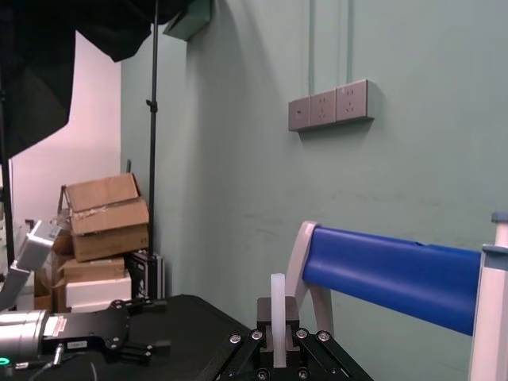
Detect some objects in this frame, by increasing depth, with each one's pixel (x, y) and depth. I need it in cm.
1. blue folding chair: [460, 290]; 26.2 cm
2. wall power socket: [354, 101]; 74.2 cm
3. black softbox: [37, 37]; 108.8 cm
4. white box: [93, 292]; 158.3 cm
5. white box: [94, 307]; 158.8 cm
6. cardboard box: [72, 271]; 160.3 cm
7. cardboard box: [58, 283]; 161.8 cm
8. cardboard box: [109, 217]; 170.5 cm
9. cardboard box: [42, 285]; 213.0 cm

